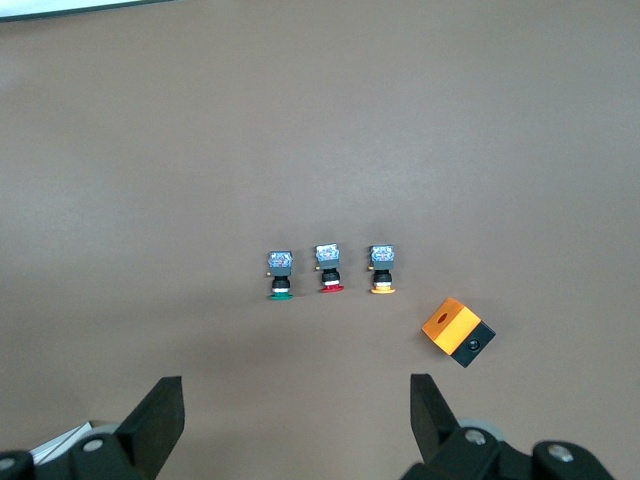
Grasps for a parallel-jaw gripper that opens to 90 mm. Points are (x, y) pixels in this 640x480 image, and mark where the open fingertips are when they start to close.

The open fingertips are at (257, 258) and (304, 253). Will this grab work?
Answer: Yes

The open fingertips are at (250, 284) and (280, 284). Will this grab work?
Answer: No

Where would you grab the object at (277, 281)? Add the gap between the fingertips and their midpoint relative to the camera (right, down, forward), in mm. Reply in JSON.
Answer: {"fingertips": [[266, 274], [298, 273]], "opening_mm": 53, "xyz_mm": [-65, 53, 635]}

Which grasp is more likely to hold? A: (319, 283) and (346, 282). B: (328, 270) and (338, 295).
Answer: A

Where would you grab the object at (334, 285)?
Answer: [[314, 269], [345, 264]]

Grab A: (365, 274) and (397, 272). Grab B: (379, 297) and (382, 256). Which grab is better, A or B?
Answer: A

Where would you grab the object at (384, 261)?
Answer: [[365, 269], [396, 266]]

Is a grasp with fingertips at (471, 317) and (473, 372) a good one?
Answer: No

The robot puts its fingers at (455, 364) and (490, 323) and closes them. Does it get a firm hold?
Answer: Yes

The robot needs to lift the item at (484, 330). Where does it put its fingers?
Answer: [[439, 350], [478, 313]]

